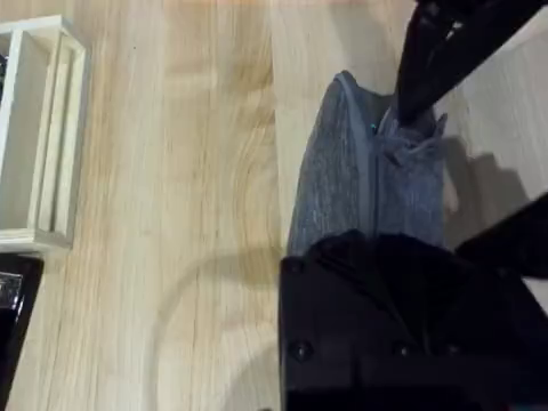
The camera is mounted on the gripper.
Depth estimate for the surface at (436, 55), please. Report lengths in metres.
0.193 metres
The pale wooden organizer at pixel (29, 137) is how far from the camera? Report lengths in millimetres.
328 millimetres
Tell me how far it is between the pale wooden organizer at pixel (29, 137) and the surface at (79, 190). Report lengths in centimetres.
5.6 centimetres
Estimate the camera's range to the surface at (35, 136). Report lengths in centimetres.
33.4 centimetres
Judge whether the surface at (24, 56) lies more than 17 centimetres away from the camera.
Yes
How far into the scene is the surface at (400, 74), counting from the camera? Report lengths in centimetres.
21.6 centimetres
